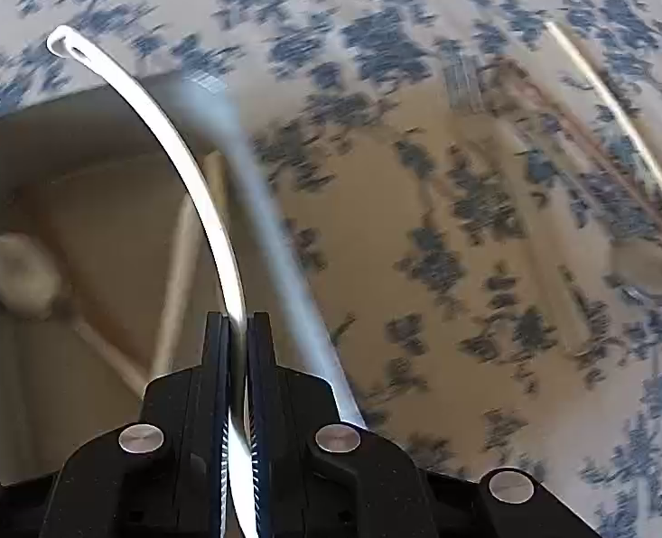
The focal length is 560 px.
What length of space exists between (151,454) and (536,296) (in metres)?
0.223

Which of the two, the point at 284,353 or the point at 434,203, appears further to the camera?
the point at 434,203

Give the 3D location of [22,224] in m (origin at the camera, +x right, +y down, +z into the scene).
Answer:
(-0.144, -0.018, 0.232)

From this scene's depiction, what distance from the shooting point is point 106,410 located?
0.208 m

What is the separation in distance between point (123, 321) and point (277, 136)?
121 millimetres

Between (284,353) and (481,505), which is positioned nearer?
(481,505)

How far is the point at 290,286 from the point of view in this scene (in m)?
0.236

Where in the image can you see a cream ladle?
(181,155)

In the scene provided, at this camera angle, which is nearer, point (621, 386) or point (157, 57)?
point (621, 386)

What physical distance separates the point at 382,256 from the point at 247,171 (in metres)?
0.073

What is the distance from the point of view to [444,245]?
26.4cm

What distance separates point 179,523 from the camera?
0.070 m

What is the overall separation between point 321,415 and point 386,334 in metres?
0.151

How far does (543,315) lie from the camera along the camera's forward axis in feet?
0.842

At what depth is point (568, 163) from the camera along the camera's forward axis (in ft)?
0.981

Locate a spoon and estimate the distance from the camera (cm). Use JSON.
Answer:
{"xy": [28, 282], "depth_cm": 21.4}

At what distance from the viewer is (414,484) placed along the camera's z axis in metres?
0.076

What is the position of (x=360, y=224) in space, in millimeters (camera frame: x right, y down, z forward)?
(14, -21, 263)

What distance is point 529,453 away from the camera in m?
0.228
